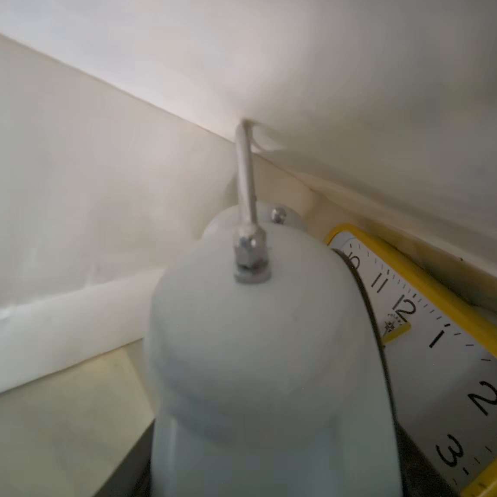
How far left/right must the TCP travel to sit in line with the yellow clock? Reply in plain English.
The off-center distance of the yellow clock from the gripper centerline is 88 mm right.
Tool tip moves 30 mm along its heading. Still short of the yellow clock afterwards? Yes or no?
no
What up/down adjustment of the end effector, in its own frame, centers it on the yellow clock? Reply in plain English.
According to the wrist camera, the yellow clock sits relative to the claw's center line at 22 mm down.
